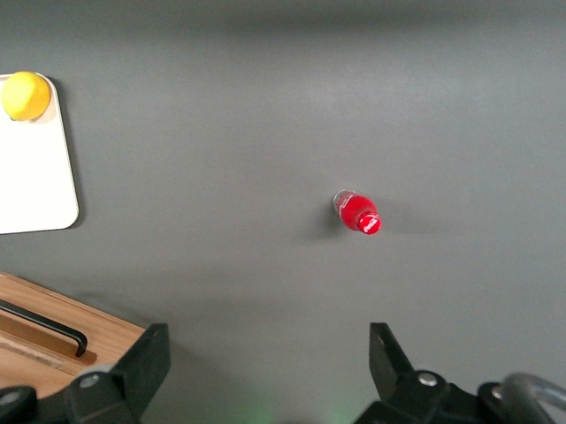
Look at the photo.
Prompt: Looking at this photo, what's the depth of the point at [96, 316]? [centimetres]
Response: 60.2 cm.

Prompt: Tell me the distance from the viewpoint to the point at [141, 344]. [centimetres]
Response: 11.9 cm.

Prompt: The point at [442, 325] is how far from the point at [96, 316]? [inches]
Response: 24.8 in.

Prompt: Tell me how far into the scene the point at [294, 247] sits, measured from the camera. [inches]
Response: 24.0 in.

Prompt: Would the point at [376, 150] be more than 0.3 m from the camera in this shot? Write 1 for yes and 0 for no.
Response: 1

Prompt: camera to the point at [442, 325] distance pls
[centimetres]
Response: 63.3 cm.

